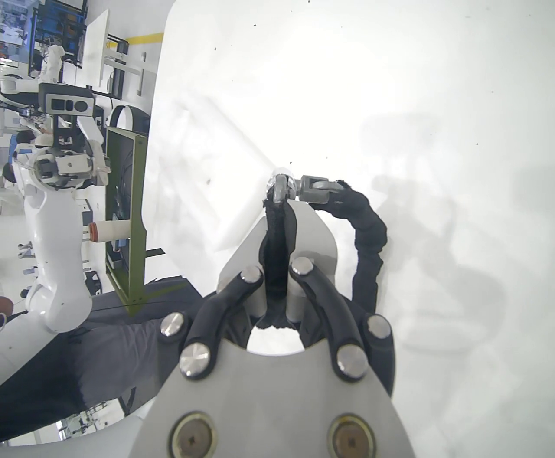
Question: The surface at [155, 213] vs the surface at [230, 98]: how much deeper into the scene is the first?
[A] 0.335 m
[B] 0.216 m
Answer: [B]

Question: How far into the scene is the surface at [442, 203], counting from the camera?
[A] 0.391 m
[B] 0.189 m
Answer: [B]

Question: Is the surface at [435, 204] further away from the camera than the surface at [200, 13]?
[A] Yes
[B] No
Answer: [B]

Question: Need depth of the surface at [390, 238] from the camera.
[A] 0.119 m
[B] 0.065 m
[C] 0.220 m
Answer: [C]

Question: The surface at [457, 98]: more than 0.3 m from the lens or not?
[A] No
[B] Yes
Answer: [A]

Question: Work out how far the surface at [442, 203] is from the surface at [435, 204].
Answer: 0.006 m.

